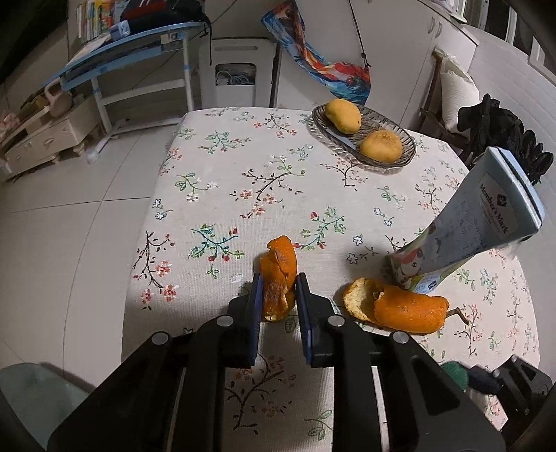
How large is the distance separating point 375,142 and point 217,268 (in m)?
0.213

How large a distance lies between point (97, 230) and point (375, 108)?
58.82 inches

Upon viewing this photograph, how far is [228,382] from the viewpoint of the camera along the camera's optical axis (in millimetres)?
97

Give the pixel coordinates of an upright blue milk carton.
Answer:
(480,226)

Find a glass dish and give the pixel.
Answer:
(403, 160)

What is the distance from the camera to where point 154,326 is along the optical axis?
0.358 ft

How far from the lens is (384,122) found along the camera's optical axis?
279mm

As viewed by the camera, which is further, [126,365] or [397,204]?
[397,204]

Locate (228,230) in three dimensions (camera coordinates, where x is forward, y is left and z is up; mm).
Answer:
(157, 36, -3)

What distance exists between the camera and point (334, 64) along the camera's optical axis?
2.522ft

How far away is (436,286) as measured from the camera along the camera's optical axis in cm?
14.1

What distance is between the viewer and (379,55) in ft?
2.400

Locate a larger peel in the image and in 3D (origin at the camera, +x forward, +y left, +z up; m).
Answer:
(400, 306), at (0.113, -0.078, -0.050)

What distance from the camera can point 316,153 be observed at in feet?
0.735

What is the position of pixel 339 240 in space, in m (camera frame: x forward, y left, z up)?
(0.164, -0.049, -0.010)

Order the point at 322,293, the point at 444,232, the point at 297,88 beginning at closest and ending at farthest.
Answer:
the point at 444,232, the point at 322,293, the point at 297,88

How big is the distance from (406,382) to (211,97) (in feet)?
3.834

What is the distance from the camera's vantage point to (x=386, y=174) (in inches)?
8.75

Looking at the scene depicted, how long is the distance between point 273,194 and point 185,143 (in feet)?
0.393

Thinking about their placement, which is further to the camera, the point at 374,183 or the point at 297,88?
the point at 297,88
